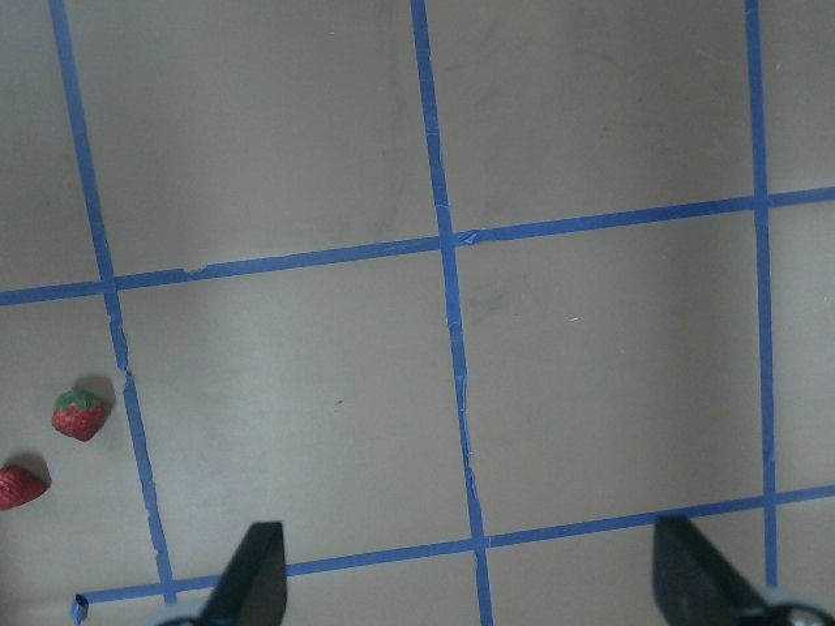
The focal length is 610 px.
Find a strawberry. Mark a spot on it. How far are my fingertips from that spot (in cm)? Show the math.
Where the fingertips would meet: at (465, 533), depth ≈ 16.0 cm
Strawberry: at (80, 416), depth ≈ 41.5 cm
Forward = object depth - fingertip depth = 41.5 - 16.0 = 25.5 cm
Right of the fingertips ≈ -24.5 cm
Down from the fingertips ≈ 1.2 cm
Total distance = √(forward² + right² + down²) = √(25.5² + (-24.5)² + 1.2²) = 35.4 cm
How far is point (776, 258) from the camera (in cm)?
45.3
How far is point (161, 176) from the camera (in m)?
0.421
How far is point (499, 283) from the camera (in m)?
0.445
